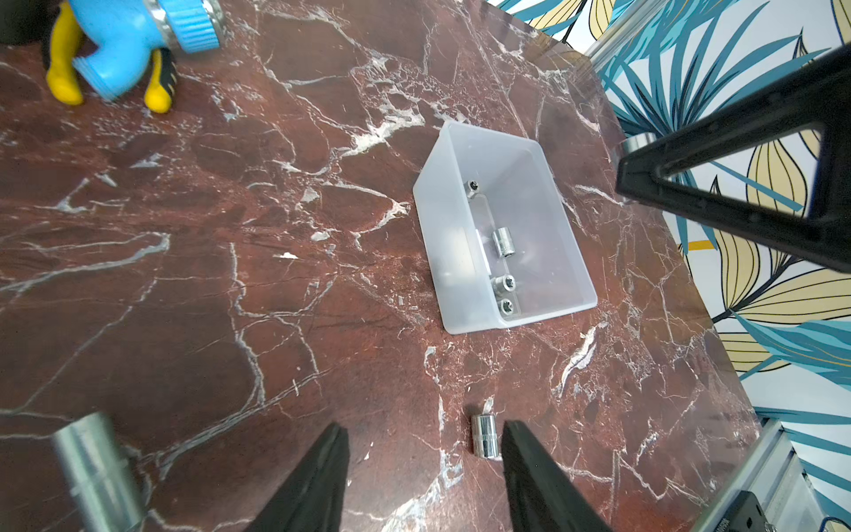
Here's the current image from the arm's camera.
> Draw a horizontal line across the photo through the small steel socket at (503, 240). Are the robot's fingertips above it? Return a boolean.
False.
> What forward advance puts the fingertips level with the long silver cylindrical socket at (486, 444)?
72 mm.
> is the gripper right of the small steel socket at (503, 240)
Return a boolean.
False
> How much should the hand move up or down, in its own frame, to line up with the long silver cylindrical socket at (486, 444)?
114 mm down.
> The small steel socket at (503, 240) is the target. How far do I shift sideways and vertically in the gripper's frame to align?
77 mm to the right / 23 mm down.
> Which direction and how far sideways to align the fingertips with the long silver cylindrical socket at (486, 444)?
44 mm to the right.
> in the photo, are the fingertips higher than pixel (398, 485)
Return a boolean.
True.
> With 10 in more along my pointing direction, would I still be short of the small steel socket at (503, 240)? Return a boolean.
False
